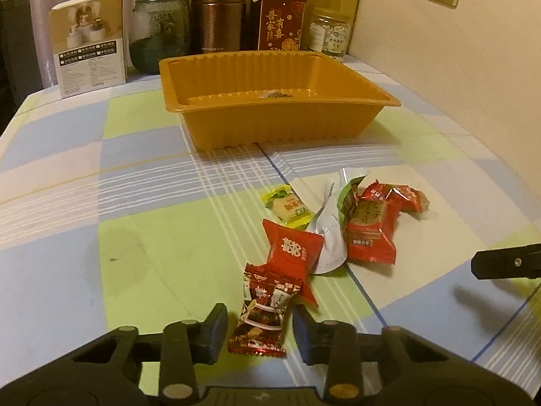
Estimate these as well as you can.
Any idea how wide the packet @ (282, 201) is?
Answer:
Just about 2.5 cm.
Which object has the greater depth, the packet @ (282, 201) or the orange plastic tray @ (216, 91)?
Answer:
The orange plastic tray is further away.
